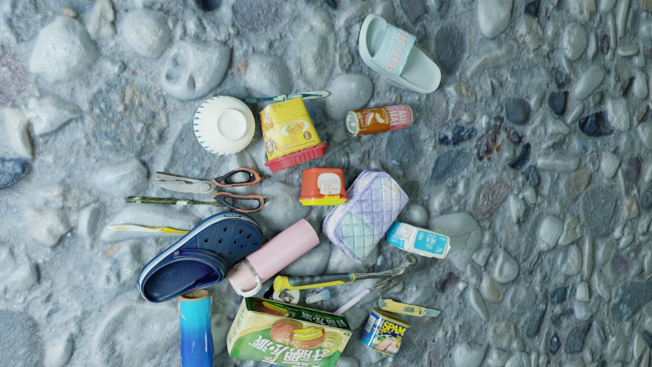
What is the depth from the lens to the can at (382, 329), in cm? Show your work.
Edges: (365, 324), (402, 341)
Real size across the view ~ 9.6 cm
Apparent size = sqrt((402 - 365)**2 + (341 - 324)**2) = 41 px
Focal length ~ 470 px
Depth = focal length * real size / apparent size = 470 * 9.6 / 41 = 110.0 cm
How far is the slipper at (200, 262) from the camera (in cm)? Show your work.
Edges: (147, 300), (254, 219)
Real size across the view ~ 25.4 cm
Apparent size = sqrt((254 - 147)**2 + (300 - 219)**2) = 134 px
Depth = focal length * real size / apparent size = 470 * 25.4 / 134 = 89.1 cm
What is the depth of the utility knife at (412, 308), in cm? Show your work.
Edges: (378, 302), (437, 316)
Real size across the view ~ 15.3 cm
Apparent size = sqrt((437 - 378)**2 + (316 - 302)**2) = 61 px
Depth = focal length * real size / apparent size = 470 * 15.3 / 61 = 117.9 cm
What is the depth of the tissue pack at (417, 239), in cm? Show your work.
Edges: (386, 231), (449, 250)
Real size across the view ~ 15.5 cm
Apparent size = sqrt((449 - 386)**2 + (250 - 231)**2) = 66 px
Depth = focal length * real size / apparent size = 470 * 15.5 / 66 = 110.4 cm
